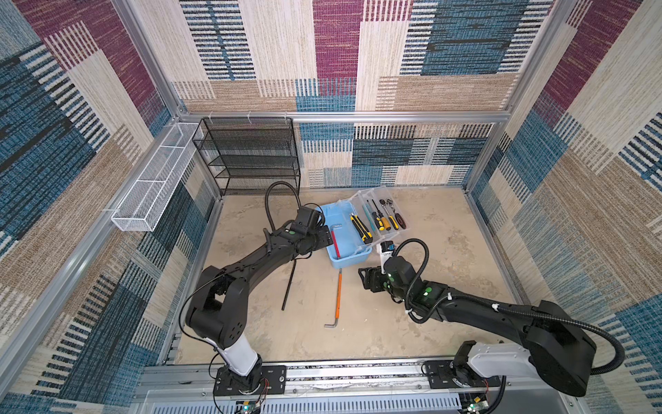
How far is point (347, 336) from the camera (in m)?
0.829
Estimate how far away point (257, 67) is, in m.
0.836
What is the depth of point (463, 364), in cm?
65.3
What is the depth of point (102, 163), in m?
0.649
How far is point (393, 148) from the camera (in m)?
1.118
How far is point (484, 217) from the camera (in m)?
1.161
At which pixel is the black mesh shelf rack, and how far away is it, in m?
(245, 156), 1.120 m
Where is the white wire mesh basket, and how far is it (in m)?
(144, 203), 0.728 m
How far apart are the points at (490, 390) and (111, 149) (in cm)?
120.7
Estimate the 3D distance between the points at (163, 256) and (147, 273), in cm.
8.6
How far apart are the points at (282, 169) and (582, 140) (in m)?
1.014
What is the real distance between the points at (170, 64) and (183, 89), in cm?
8.1
